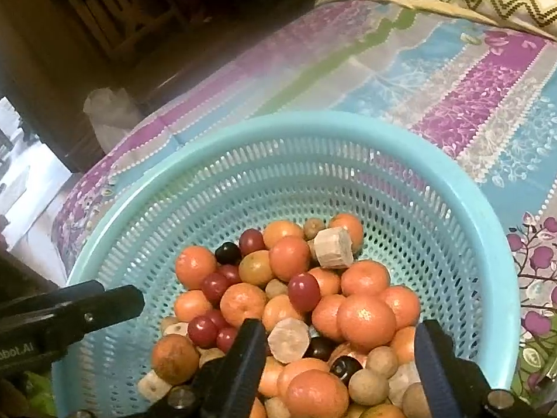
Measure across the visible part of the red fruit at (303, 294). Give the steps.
Actual size ≈ 3.1 cm
Edge pixels: (300, 273), (307, 312)
Apparent size = √((307 − 300)² + (312 − 273)²) = 40 px
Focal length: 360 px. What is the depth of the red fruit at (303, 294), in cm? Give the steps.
Depth = focal length × actual size / apparent size = 360 × 3.1 / 40 = 27.9 cm
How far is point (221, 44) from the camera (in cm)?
93.6
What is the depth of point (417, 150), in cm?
25.1
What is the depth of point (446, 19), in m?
0.57
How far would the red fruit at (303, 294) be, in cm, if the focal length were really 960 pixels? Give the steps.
Depth = focal length × actual size / apparent size = 960 × 3.1 / 40 = 74.4 cm
